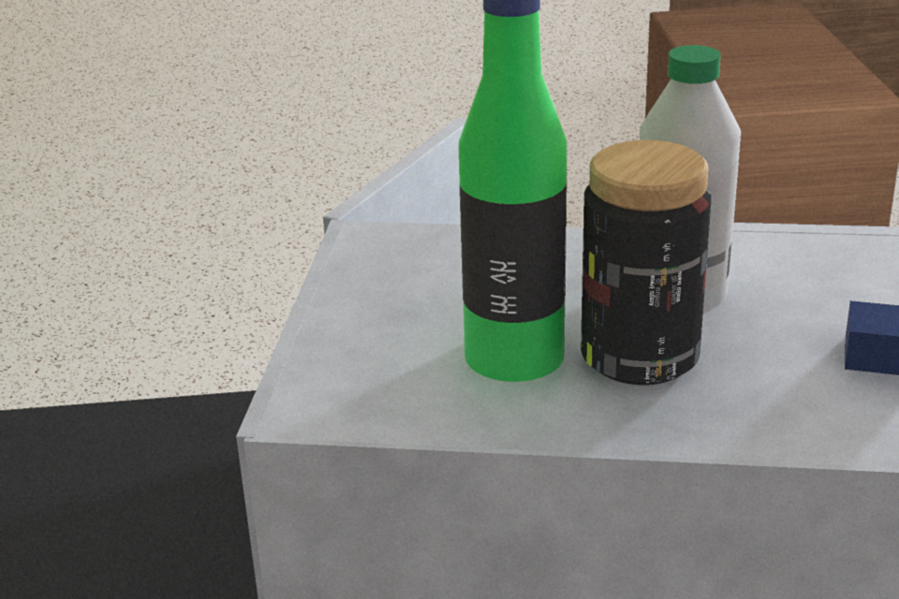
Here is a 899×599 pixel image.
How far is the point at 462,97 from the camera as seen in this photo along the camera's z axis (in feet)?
13.42

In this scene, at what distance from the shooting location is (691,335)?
0.77 metres

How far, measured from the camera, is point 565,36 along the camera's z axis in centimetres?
453.9

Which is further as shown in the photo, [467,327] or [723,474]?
[467,327]

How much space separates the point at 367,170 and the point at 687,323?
2.94 m

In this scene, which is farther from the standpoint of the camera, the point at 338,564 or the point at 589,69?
the point at 589,69

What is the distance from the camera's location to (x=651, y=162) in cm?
74.0

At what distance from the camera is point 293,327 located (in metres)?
0.85

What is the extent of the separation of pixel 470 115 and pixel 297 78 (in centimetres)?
363.4

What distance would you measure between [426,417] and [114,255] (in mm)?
2645

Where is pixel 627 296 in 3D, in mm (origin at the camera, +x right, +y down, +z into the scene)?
(98, -2, 746)

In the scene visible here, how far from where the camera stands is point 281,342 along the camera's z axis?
0.83 meters

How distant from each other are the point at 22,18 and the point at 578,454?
4608 millimetres

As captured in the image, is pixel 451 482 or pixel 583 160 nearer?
pixel 451 482

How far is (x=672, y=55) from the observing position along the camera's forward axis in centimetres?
79.3

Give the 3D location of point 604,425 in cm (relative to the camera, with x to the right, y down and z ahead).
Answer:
(8.6, 7.0, 74.6)

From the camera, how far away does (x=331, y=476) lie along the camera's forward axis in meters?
0.75
